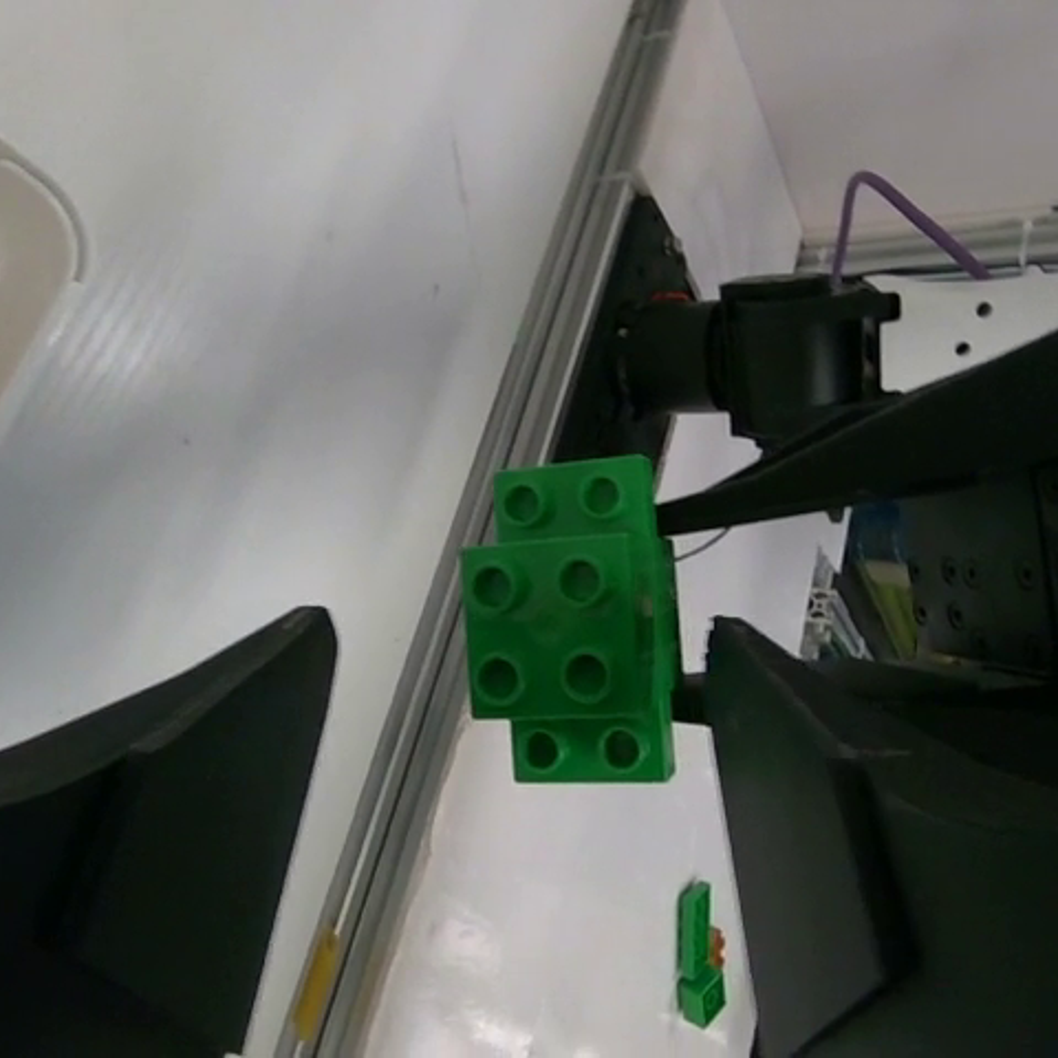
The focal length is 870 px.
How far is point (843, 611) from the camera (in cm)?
91.2
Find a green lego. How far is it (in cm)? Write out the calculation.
Location: (569, 600)
Opposite edges: (559, 466), (583, 781)
Apparent size = √((583 - 559)² + (781 - 466)²) = 316 px
Physical size ≈ 6.1 cm
Distance from the camera = focal length · physical size / apparent size = 870 · 6.1 / 316 = 16.8 cm
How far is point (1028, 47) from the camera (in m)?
0.57
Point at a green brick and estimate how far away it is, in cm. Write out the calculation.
Location: (695, 902)
Opposite edges: (694, 882), (694, 977)
Apparent size = 977 - 882 = 95 px
Physical size ≈ 7.3 cm
Distance from the camera = focal length · physical size / apparent size = 870 · 7.3 / 95 = 66.9 cm
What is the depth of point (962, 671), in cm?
17.4
